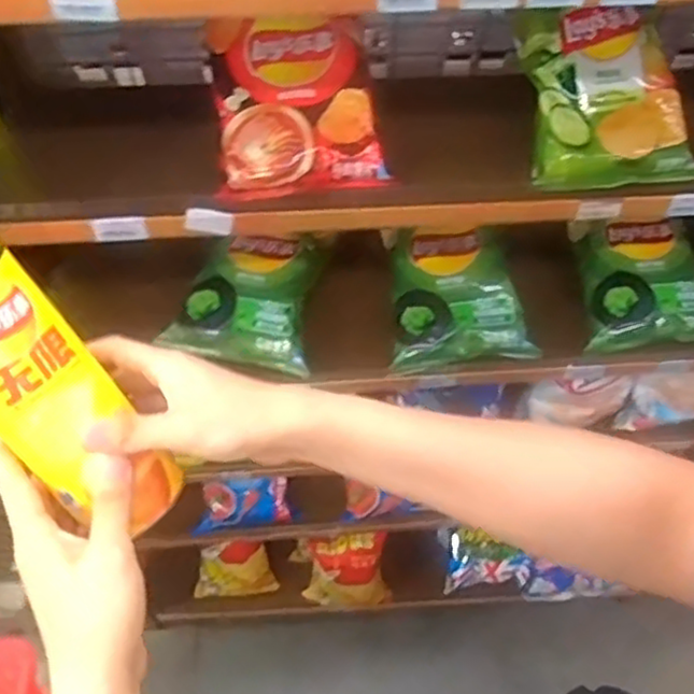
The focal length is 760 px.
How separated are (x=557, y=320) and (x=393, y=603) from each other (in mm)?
819

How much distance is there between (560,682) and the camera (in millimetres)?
1610

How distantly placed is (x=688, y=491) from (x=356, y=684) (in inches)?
51.83

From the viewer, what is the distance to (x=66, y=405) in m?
0.44

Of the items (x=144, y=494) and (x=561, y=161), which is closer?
(x=144, y=494)

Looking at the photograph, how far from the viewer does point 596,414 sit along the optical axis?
1083 millimetres

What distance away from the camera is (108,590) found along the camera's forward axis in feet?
1.38

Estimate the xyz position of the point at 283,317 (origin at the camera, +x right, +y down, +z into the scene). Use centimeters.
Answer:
(-7.0, -3.4, 84.1)

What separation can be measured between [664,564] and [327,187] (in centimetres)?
43.0

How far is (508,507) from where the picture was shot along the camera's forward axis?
46.4 cm

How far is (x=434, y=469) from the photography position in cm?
46.9

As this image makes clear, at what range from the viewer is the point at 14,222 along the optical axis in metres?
0.69

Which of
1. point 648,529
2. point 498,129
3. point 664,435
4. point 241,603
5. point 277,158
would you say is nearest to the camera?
point 648,529

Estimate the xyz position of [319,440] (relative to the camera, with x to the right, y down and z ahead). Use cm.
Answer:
(-1.7, 5.6, 46.8)

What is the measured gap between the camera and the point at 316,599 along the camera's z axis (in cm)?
151.4

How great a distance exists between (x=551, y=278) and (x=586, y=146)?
0.31 meters

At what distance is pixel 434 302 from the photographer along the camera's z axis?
86.8 centimetres

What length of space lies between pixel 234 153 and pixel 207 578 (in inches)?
40.81

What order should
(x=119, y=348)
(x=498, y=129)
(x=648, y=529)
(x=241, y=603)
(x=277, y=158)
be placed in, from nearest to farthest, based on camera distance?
(x=648, y=529) → (x=119, y=348) → (x=277, y=158) → (x=498, y=129) → (x=241, y=603)

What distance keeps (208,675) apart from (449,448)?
1314 mm

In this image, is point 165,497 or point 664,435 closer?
point 165,497

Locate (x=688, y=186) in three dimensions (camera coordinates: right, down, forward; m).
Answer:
(0.339, -0.160, 0.734)

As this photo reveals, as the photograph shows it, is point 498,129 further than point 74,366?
Yes
